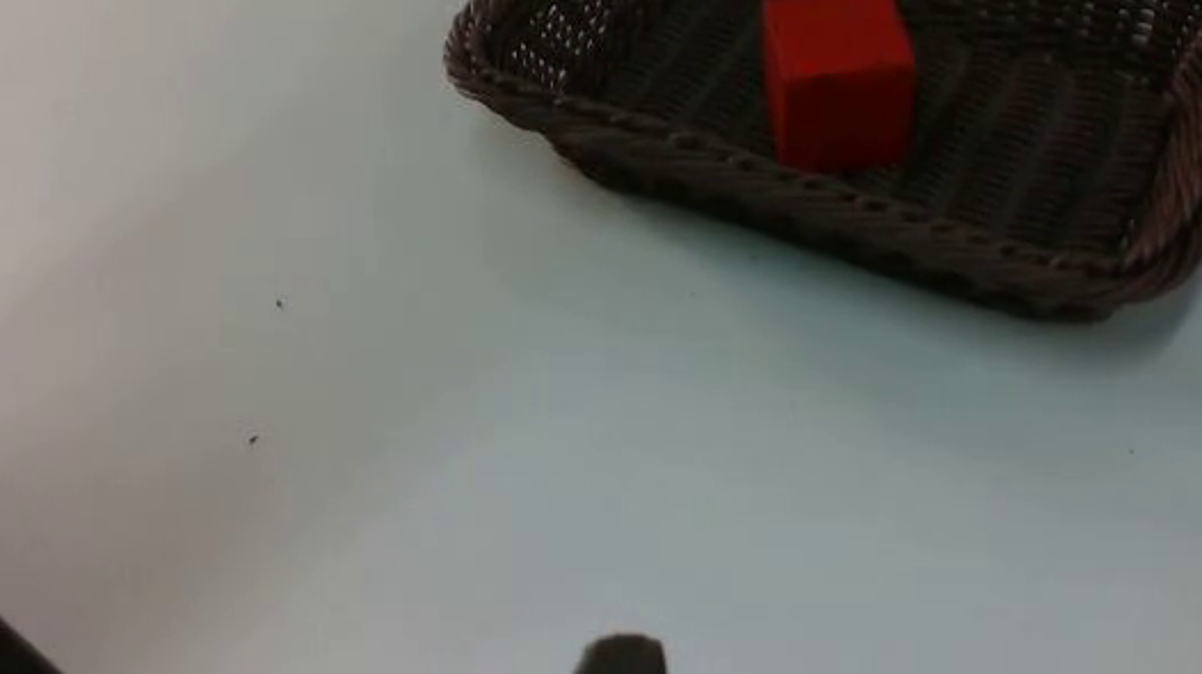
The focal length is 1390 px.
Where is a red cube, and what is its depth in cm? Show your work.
Pixel: (839, 53)
Opposite edges: (769, 88), (914, 69)
Span in pixels = sqrt((914 - 769)**2 + (88 - 69)**2) = 146 px
Physical span ~ 5.4 cm
Depth = focal length * physical span / span in pixels = 1390 * 5.4 / 146 = 51.4 cm
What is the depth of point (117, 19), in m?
0.66
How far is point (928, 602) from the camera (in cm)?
43.3
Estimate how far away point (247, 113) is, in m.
0.61
